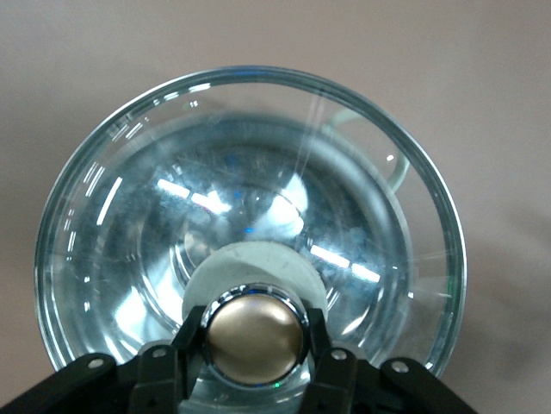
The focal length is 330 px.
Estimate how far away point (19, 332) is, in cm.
34.2
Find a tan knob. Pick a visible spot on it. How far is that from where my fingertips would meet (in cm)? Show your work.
Where the fingertips would meet: at (257, 337), depth ≈ 16.4 cm
Tan knob: at (255, 331), depth ≈ 15.0 cm
Forward = object depth − fingertip depth = 15.0 − 16.4 = -1.4 cm
Right of the fingertips ≈ 0.0 cm
Down from the fingertips ≈ -0.8 cm
Distance = √(forward² + right² + down²) = √((-1.4)² + 0.0² + (-0.8)²) = 1.6 cm
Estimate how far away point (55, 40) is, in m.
0.301
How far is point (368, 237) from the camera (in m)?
0.223
